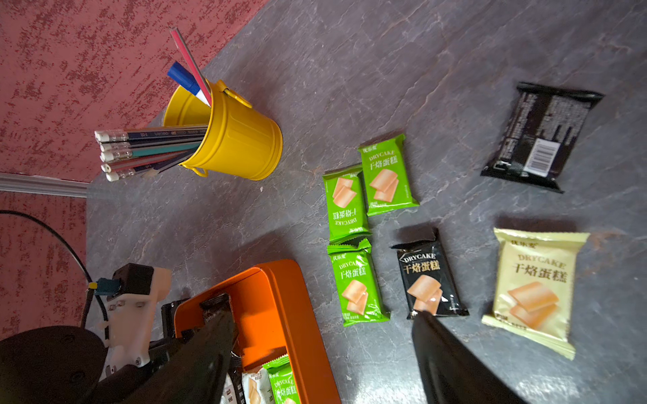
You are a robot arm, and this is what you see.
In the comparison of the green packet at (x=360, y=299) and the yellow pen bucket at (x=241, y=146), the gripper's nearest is the green packet.
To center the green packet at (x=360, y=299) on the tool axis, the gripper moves 4 cm to the right and 11 cm down.
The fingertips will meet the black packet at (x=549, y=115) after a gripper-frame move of 18 cm to the right, 6 cm up and 13 cm forward.
